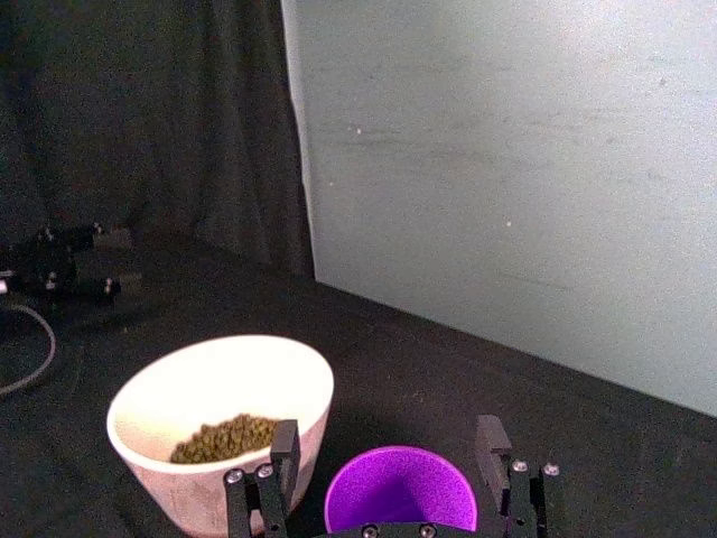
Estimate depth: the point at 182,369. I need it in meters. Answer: about 0.314 m
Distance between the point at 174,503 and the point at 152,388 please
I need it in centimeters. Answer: about 8.6 cm
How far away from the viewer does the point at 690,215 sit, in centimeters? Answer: about 55.2 cm
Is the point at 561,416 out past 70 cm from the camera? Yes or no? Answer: no
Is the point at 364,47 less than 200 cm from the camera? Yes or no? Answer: yes
